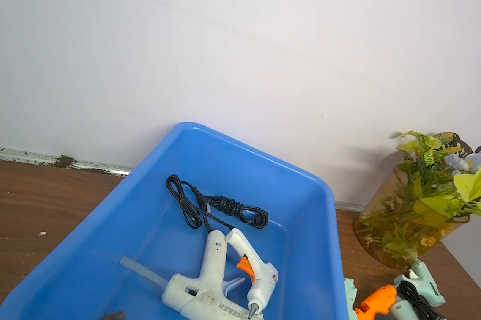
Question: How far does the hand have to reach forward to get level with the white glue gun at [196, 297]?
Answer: 16cm or so.

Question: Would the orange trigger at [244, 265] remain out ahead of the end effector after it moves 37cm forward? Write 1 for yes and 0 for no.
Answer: 0

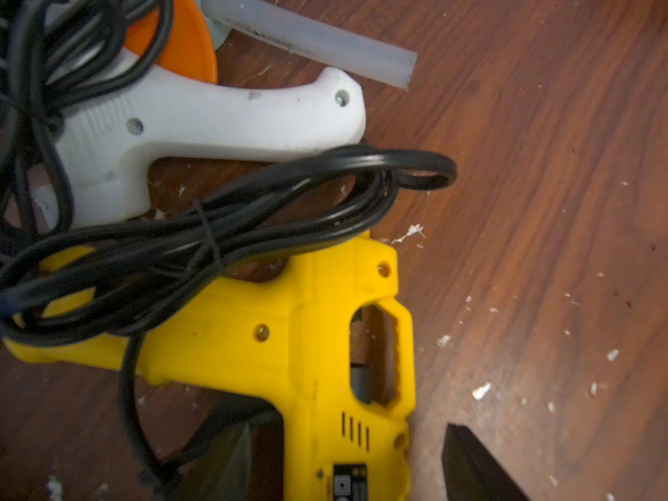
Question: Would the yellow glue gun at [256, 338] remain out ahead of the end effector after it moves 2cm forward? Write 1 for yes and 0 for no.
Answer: 0

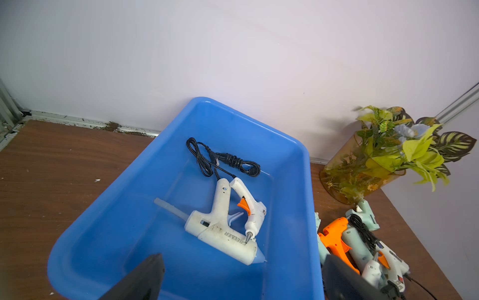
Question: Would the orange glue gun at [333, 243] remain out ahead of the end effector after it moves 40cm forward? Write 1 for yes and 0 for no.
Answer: 0

